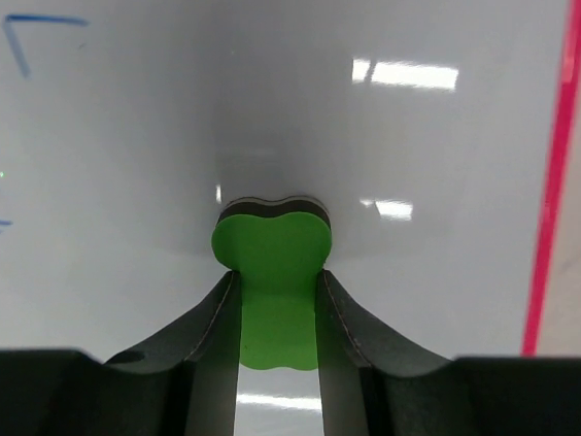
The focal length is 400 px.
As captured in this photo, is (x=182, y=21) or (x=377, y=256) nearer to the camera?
(x=182, y=21)

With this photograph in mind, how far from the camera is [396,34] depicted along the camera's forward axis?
0.124 metres

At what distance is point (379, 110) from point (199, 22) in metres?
0.063

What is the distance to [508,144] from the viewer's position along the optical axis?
0.140m

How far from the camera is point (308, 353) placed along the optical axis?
0.523 ft

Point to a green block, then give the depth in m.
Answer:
[272, 254], 0.144 m

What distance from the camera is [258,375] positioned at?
0.630 feet

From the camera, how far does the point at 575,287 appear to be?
169 mm

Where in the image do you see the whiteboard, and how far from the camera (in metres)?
[262,105], 0.133 metres

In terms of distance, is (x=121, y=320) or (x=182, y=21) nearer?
(x=182, y=21)

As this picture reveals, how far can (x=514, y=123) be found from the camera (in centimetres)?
13.7

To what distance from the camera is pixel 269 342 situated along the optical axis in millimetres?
158

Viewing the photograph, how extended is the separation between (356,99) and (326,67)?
0.047ft

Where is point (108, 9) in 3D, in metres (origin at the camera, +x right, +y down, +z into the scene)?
(-0.054, -0.062, 0.120)

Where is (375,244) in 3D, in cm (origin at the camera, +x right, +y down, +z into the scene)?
(3.3, 1.1, 15.8)

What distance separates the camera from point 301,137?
13.8 cm

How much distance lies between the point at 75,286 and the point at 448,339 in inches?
6.54

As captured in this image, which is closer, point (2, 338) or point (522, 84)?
point (522, 84)

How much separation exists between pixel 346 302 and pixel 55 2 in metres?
0.122
